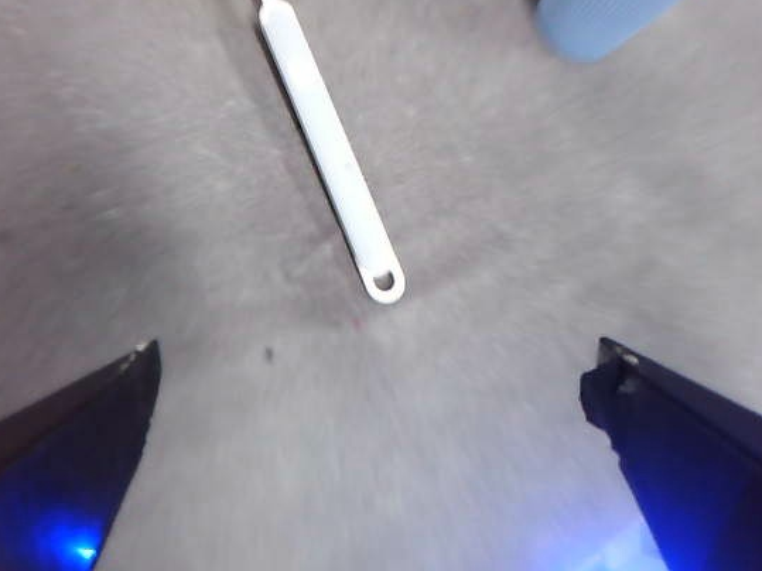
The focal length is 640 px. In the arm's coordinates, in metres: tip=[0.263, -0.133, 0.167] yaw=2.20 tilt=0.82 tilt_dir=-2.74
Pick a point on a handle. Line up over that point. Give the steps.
Handle: at (378, 266)
Spot straight below the gripper: (290, 448)
Gap right in the picture ≈ 0.037 m
Gap up in the picture ≈ 0.083 m
Picture right, in the arm's axes = (cos(yaw), sin(yaw)) = (cos(2.20), sin(2.20)) = (-0.589, 0.808)
Picture up, in the arm's axes = (-sin(yaw), cos(yaw)) = (-0.808, -0.589)
Move = gap right × picture right + gap up × picture up = 0.037 × (-0.589, 0.808) + 0.083 × (-0.808, -0.589) = (-0.089, -0.019) m
Goal = tip + move = (0.263, -0.133) + (-0.089, -0.019) = (0.174, -0.152) m
Length of the move = √((-0.089)² + (-0.019)²) = 0.091 m
Lined up already (within 0.02 m)? 0.091 ≥ 0.02, so no
